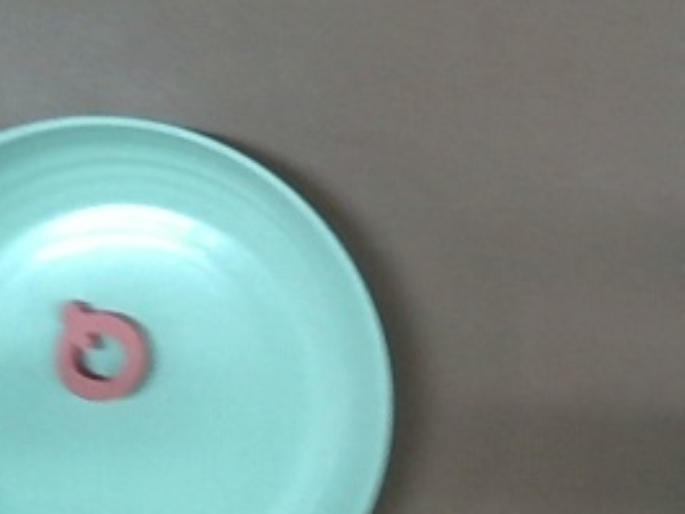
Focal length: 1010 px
1. Is the camera more than 23 inches away from the point at column 63, row 295?
No
2. Range to the point at column 285, row 210? Tell me briefly.
Roughly 14.1 inches.
3. From where this photo was taken, how far away is the point at column 399, row 156? Tell me briefly.
I'd say 14.8 inches.
4. From the camera, how far is the point at column 156, row 349? Tell me briefly.
Its depth is about 15.0 inches.
5. Along the viewing direction, how far away is the point at column 161, row 6? Tell me briefly.
It's 14.9 inches away.
6. distance the point at column 345, row 458 and the point at column 161, row 6
Tell me briefly.
About 7.0 inches, straight-line.
7. The point at column 652, row 40 — depth? Tell me briefly.
14.3 inches from the camera.
